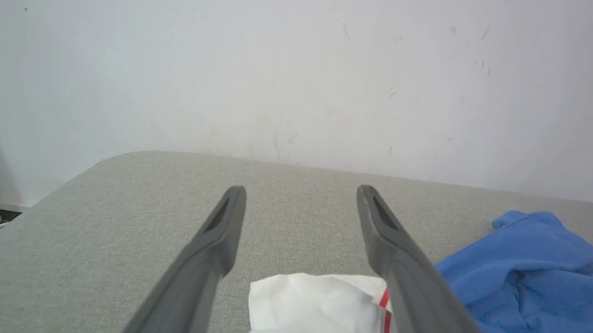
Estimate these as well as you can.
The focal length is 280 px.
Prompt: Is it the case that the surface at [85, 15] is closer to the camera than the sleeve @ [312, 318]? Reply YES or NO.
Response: NO.

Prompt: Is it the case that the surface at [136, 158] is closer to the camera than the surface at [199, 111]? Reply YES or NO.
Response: YES.

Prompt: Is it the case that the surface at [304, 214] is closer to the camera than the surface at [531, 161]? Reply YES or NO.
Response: YES.

